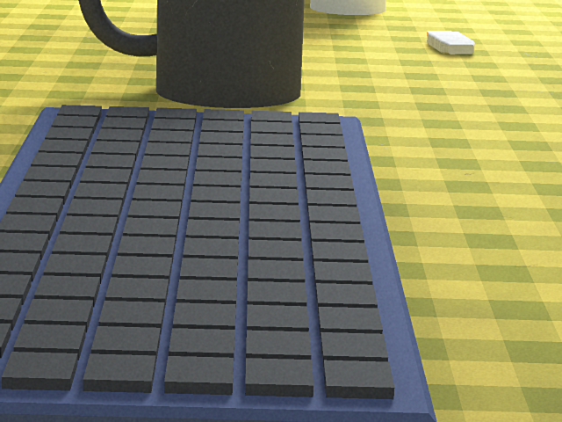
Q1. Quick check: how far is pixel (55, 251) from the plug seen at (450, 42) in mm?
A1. about 436 millimeters

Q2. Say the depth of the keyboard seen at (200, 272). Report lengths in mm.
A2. about 453 millimeters

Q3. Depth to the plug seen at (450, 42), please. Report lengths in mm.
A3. about 862 millimeters

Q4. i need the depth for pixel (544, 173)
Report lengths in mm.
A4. about 635 millimeters

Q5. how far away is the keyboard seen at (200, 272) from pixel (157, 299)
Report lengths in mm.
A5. about 24 millimeters

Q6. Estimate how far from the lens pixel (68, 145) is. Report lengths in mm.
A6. about 584 millimeters

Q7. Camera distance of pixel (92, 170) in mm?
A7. about 552 millimeters

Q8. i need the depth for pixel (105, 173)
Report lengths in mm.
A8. about 549 millimeters

